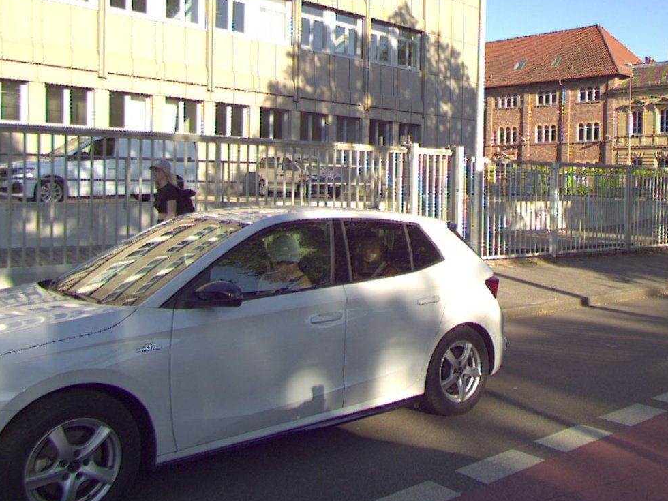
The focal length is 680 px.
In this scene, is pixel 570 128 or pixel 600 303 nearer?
pixel 600 303

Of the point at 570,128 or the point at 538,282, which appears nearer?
the point at 538,282

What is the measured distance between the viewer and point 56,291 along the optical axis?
411 cm

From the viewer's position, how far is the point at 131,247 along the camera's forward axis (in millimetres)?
4679

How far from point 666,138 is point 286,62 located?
126 ft

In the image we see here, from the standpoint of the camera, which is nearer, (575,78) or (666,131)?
(666,131)

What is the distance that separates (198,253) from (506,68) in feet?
228

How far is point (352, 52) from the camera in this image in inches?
1385

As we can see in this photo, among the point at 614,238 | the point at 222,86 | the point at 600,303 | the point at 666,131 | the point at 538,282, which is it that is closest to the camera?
the point at 600,303

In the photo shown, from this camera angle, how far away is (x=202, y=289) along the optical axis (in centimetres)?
530

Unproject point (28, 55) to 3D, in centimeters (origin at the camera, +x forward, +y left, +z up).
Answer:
(2483, 1090, 676)

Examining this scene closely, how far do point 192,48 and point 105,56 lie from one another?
3.94 meters

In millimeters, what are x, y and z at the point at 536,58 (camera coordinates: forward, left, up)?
(66105, -20644, 18681)

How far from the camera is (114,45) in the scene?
26.9 metres

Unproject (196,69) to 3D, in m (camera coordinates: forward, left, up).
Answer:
(29.10, 5.84, 7.47)

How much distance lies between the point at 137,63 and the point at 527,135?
46.8 metres

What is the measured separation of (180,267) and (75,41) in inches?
993

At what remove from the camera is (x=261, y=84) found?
31.3 meters

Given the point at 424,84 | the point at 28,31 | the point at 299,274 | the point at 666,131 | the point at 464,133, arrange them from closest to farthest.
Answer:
the point at 299,274, the point at 28,31, the point at 424,84, the point at 464,133, the point at 666,131

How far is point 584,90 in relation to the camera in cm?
6418

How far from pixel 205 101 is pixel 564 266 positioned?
69.0 feet

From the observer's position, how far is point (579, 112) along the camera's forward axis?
61197mm

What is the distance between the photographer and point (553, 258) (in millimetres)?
12950
